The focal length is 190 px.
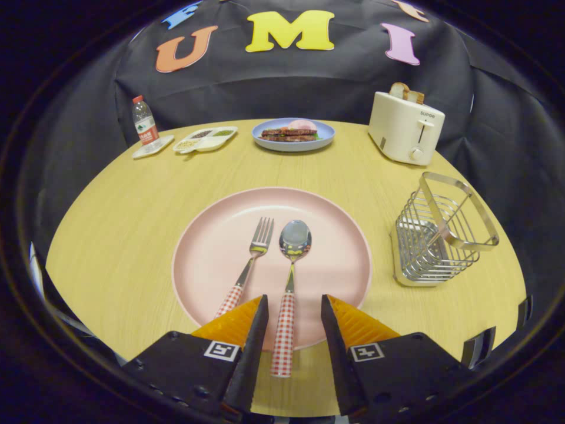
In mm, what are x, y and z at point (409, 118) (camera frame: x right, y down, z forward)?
(242, -218, 265)

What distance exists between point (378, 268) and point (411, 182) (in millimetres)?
232

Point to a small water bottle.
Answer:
(145, 122)

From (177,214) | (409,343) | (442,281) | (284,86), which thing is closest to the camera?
(409,343)

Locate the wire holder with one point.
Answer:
(439, 238)

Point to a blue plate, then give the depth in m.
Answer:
(293, 144), 0.343 m

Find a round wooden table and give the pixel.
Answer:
(115,235)

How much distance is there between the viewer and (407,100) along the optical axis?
0.301 m

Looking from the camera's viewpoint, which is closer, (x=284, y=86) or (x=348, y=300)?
(x=348, y=300)

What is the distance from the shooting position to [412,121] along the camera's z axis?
0.267 meters

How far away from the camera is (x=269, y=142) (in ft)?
1.156

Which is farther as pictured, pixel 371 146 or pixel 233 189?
pixel 371 146

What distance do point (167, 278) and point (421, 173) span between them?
49.5cm

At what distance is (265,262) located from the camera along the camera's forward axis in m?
0.184

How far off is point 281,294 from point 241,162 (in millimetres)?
285

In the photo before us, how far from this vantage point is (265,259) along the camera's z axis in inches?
7.34

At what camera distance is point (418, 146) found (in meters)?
0.303

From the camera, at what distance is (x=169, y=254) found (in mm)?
199

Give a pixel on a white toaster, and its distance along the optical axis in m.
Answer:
(405, 126), 0.284 m

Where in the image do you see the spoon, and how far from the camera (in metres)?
(292,277), 0.168 metres

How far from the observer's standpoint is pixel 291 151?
0.360 m

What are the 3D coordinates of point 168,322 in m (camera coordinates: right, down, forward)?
(-0.119, 0.123, 0.129)

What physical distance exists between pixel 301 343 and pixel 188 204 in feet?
0.840
